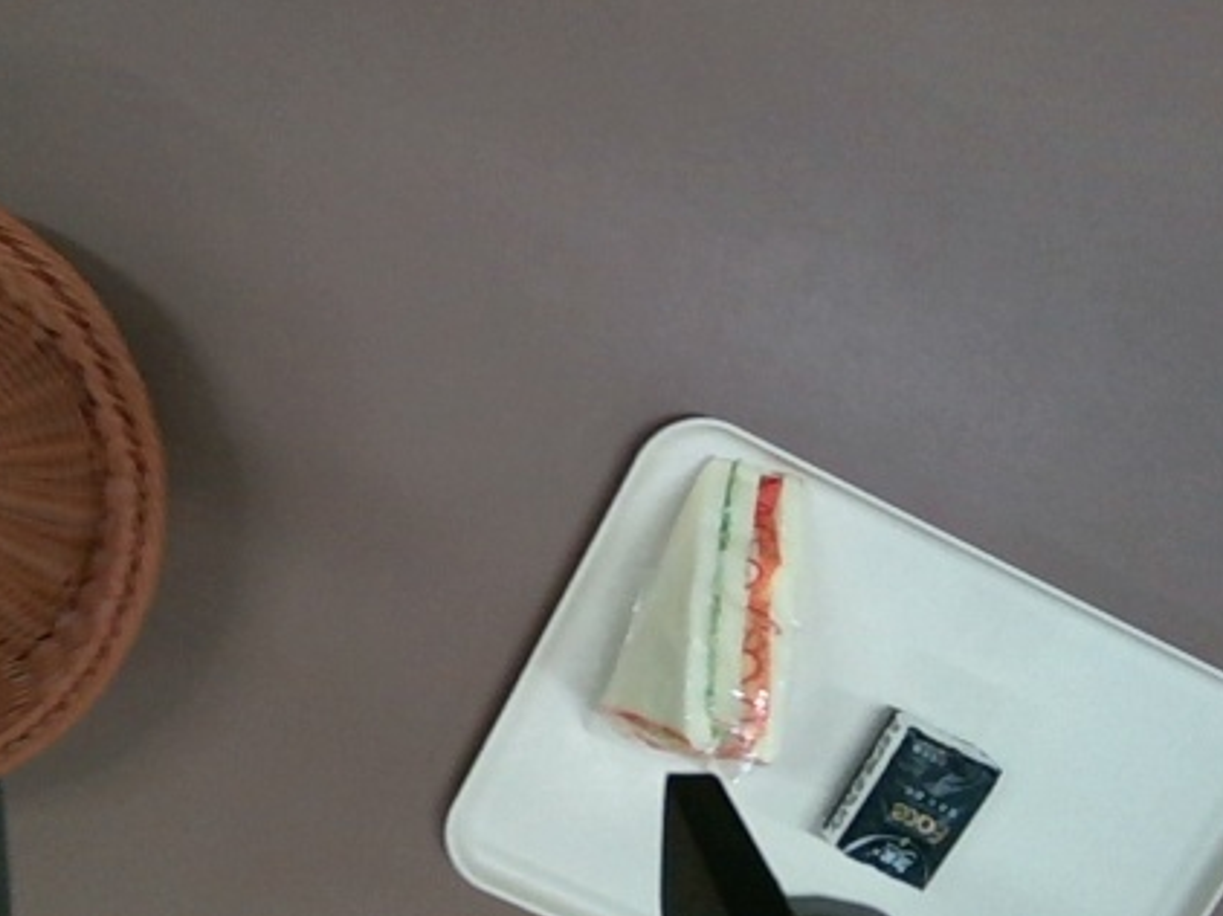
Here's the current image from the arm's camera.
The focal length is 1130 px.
The span of the small black packet at [914, 789] from edge to edge is 0.06 m.
Judging by eye, the sandwich at [711, 615] is 0.49 m from the camera.
A string stretched from the small black packet at [914, 789] to the sandwich at [711, 615] would measure 0.16 m.
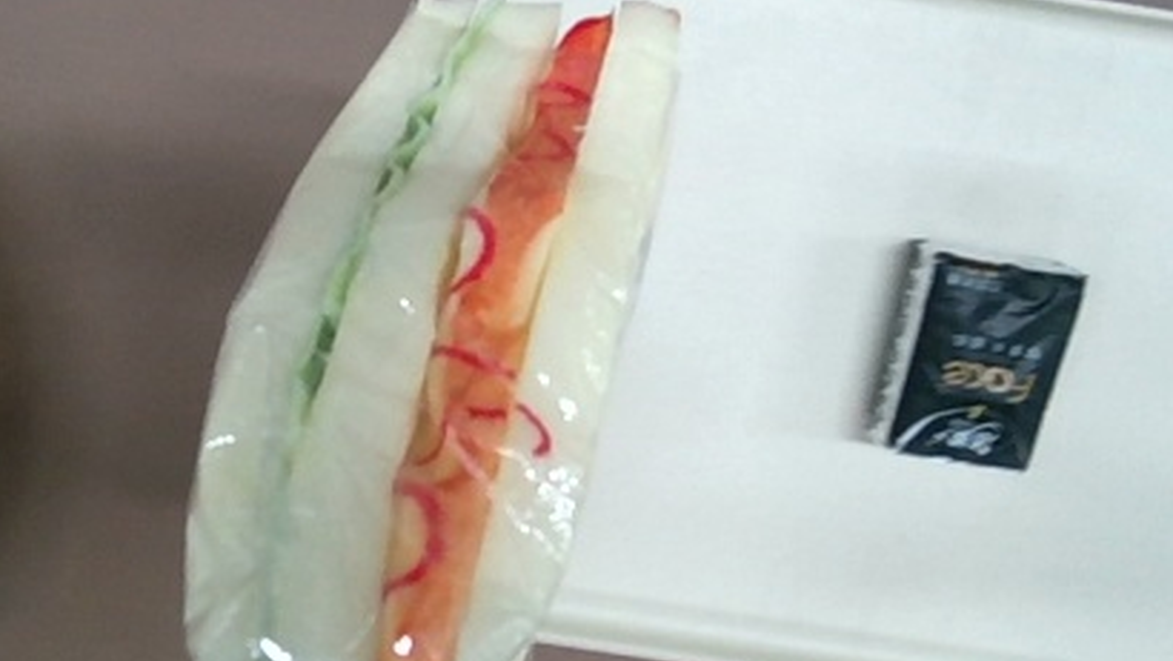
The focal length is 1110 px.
Judging by eye, the small black packet at [974, 356] is 0.39 m from the camera.
A string stretched from the sandwich at [421, 399] to the small black packet at [974, 356] would measure 0.31 m.
